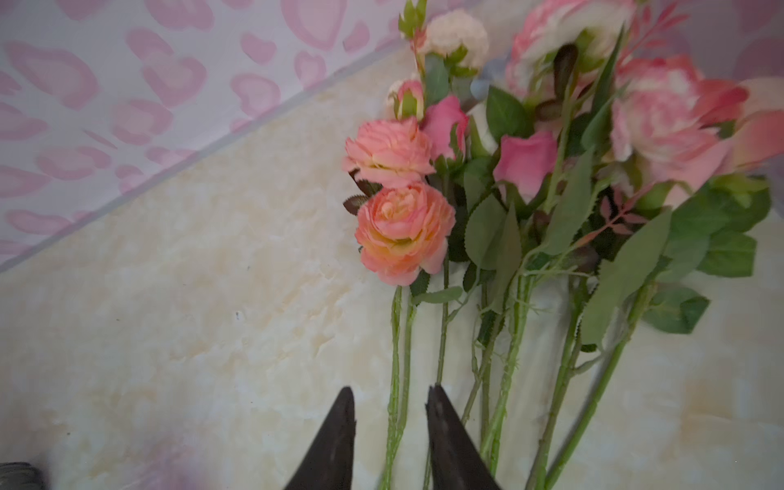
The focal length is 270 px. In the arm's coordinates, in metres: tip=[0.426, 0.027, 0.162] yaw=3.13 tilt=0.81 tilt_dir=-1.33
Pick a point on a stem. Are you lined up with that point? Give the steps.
Stem: at (646, 291)
Where the gripper would land if lowered vertically: (433, 365)
Error right in the image ≈ 0.156 m
Error up in the image ≈ 0.048 m
Image right, in the arm's axes = (cos(yaw), sin(yaw)) = (cos(3.13), sin(3.13)) = (-1.000, 0.012)
Image up, in the arm's axes = (-sin(yaw), cos(yaw)) = (-0.012, -1.000)
Move = error right × image right + error up × image up = 0.156 × (-1.000, 0.012) + 0.048 × (-0.012, -1.000) = (-0.157, -0.046) m
Goal = tip + move = (0.426, 0.027) + (-0.157, -0.046) = (0.269, -0.019) m
Length of the move = √((-0.157)² + (-0.046)²) = 0.164 m
Lined up (within 0.02 m)? 0.164 ≥ 0.02, so no
